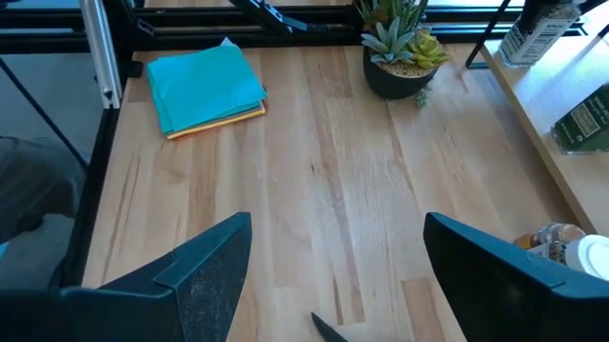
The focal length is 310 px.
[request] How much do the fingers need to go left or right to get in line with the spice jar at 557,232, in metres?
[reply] Should be 0.229 m to the right.
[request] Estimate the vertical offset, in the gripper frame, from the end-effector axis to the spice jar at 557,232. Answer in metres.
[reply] It's 0.104 m down in the gripper's frame.
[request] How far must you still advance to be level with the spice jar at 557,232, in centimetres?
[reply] 16.2 cm in the pointing direction.
